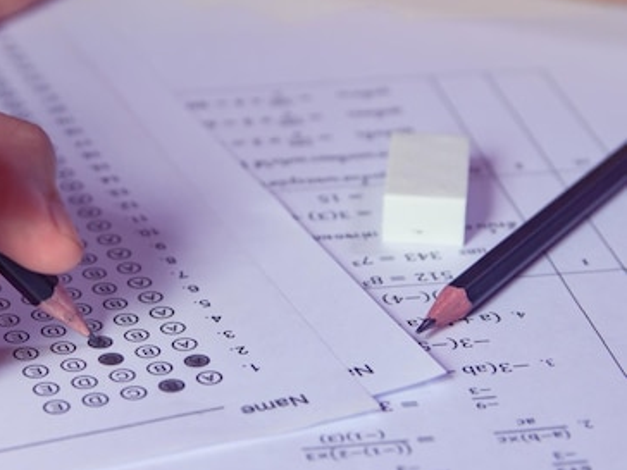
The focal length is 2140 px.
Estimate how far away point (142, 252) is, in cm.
37.5
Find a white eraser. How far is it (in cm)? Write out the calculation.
Position in the image: (426, 190)
Edge pixels: (421, 241), (433, 135)
Size in the image = √((433 - 421)² + (241 - 135)²) = 107 px
True size ≈ 1.9 cm
Depth = focal length × true size / size in the image = 2140 × 1.9 / 107 = 38.0 cm
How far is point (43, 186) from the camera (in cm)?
33.6
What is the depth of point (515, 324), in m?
0.354
